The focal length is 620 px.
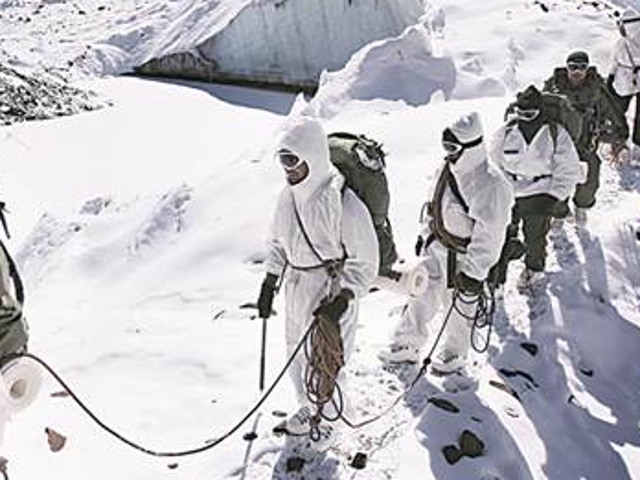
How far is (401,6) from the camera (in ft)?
64.3

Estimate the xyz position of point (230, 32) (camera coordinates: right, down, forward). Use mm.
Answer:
(-3118, -7255, 21040)

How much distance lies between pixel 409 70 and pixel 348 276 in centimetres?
1043

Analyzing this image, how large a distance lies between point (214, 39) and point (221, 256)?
53.1 feet

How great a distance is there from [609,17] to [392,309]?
1289 centimetres

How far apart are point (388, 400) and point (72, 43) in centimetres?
2286

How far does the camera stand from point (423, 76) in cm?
1311

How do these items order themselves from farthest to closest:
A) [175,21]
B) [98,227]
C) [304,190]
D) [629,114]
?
[175,21]
[629,114]
[98,227]
[304,190]

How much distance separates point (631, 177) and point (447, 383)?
15.8 feet

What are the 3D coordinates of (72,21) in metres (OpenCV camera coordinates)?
(-10.96, -9.78, 25.52)

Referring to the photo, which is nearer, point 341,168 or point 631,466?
point 341,168

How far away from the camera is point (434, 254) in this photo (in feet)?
16.0

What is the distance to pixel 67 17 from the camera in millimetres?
25876

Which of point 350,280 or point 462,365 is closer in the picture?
point 350,280

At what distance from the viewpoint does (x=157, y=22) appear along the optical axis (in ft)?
77.2

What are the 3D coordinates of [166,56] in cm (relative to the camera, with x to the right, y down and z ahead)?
(-556, -669, 2154)

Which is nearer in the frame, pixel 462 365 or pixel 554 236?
pixel 462 365

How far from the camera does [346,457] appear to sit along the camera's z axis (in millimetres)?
3799

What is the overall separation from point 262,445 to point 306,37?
1924cm

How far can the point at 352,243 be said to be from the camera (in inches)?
138

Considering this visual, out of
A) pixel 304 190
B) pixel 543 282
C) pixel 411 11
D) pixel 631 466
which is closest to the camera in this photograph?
pixel 304 190

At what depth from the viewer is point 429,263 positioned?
4824mm

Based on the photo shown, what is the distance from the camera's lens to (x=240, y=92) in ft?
69.2
